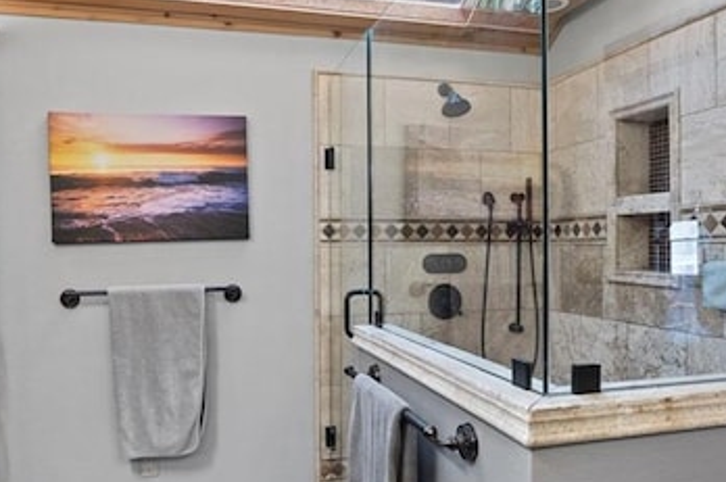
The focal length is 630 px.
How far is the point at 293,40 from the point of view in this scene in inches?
106

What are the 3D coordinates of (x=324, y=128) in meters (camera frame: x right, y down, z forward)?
(-0.17, -0.48, 2.70)

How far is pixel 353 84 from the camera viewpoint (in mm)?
2652

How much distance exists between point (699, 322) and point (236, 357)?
1.74 metres

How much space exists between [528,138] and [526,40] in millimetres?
284

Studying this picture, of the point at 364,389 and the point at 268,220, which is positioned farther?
the point at 268,220

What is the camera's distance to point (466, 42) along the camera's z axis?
95.8 inches

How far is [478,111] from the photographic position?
2.41 m

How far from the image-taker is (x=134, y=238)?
2510mm

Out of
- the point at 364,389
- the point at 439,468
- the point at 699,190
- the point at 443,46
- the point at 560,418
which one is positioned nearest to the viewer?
the point at 560,418

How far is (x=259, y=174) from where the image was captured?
265cm

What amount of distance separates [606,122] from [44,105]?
2.14m

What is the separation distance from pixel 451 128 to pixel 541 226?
85 centimetres

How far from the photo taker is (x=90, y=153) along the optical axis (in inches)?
96.7

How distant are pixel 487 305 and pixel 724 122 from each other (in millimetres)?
961

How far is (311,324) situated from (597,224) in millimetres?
1230

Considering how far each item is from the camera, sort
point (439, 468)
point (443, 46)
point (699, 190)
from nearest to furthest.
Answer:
1. point (439, 468)
2. point (699, 190)
3. point (443, 46)

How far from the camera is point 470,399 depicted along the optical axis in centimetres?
125

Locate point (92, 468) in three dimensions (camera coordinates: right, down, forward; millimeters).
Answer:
(-1083, 914, 2487)

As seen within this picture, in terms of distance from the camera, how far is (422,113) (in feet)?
8.23

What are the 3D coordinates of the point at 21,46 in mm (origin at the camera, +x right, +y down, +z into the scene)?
(-1320, -748, 2430)

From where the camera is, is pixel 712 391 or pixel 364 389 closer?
pixel 712 391
